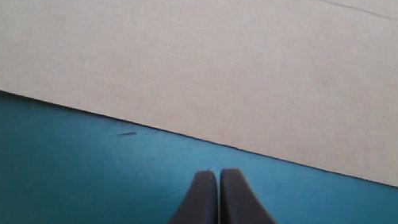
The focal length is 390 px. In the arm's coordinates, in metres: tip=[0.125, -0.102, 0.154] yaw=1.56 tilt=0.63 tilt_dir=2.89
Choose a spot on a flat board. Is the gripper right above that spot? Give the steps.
Flat board: at (226, 45)
Spot straight below the gripper: (191, 199)
Offset right in the picture ≈ 0.022 m
Offset up in the picture ≈ 0.084 m
Picture right, in the arm's axes = (cos(yaw), sin(yaw)) = (cos(1.56), sin(1.56)) = (0.011, 1.000)
Picture up, in the arm's axes = (-sin(yaw), cos(yaw)) = (-1.000, 0.011)
Move = offset right × picture right + offset up × picture up = 0.022 × (0.011, 1.000) + 0.084 × (-1.000, 0.011) = (-0.084, 0.023) m
New position = tip + move = (0.125, -0.102) + (-0.084, 0.023) = (0.041, -0.079) m
Length of the move = √((-0.084)² + 0.023²) = 0.087 m
Lined up (within 0.02 m)? 0.087 ≥ 0.02, so no
